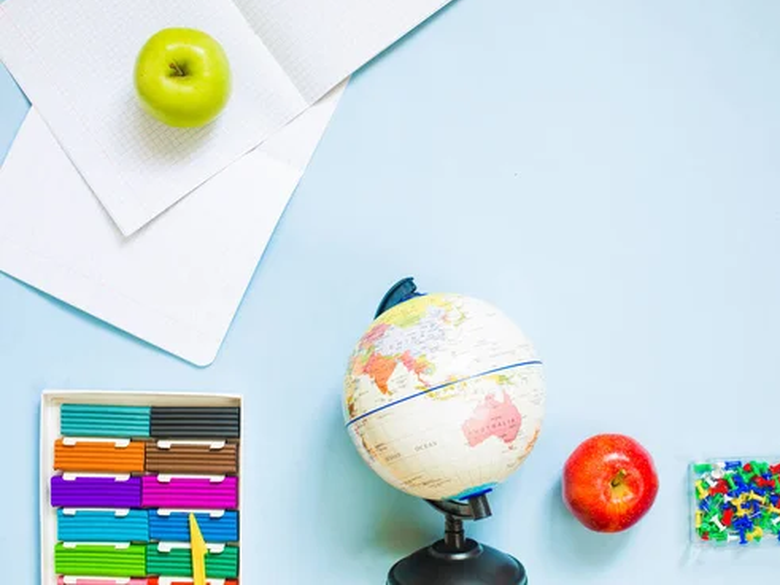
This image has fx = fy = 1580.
I'm about to grab the globe at pixel 444,396. How wide is it?
Answer:
13 centimeters.
I'm about to grab the red apple at pixel 609,482. How wide is it?
Answer:
7 centimeters.
I'm about to grab the green apple at pixel 183,77. How wide is it?
Answer:
7 centimeters.
